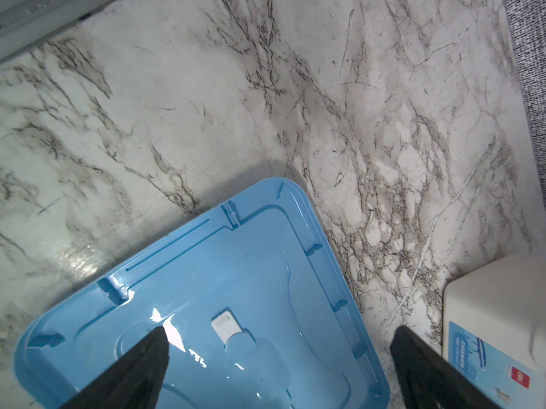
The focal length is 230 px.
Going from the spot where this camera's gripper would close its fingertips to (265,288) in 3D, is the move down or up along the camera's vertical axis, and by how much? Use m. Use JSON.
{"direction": "down", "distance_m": 0.025}

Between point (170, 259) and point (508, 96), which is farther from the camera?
point (508, 96)

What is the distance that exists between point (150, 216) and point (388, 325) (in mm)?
311

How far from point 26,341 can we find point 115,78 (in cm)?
18.1

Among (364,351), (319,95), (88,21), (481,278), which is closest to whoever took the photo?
(88,21)

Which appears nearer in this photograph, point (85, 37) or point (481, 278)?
point (85, 37)

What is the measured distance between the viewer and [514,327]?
0.246m

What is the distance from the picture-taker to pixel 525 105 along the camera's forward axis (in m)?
0.362

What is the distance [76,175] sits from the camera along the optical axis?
0.168 meters

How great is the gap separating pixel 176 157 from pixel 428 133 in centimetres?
29.5

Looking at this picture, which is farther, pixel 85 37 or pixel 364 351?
pixel 364 351

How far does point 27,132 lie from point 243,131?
0.475 ft

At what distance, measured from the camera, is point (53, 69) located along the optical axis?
0.158 metres

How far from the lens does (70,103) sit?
16.3 cm

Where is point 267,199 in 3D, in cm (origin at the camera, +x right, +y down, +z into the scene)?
(-0.5, -0.4, 21.5)

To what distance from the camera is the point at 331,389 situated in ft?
0.882

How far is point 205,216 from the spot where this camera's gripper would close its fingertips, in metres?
0.124

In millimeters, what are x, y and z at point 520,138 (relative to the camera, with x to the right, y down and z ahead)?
(399, -99, 359)

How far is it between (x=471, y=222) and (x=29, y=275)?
504 millimetres

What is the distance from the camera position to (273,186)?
8.49 inches

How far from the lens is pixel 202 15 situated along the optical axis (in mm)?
185

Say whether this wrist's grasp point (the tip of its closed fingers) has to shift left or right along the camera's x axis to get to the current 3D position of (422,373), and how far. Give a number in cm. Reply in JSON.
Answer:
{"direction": "right", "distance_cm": 4.3}

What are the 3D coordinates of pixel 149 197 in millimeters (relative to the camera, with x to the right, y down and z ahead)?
(-98, -5, 185)

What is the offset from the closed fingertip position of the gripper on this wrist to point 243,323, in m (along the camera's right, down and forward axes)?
(-0.030, 0.055, 0.127)

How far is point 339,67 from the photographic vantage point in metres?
0.232

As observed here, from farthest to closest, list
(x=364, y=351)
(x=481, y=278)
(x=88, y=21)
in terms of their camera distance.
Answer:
(x=481, y=278), (x=364, y=351), (x=88, y=21)

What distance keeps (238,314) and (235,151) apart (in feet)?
0.468
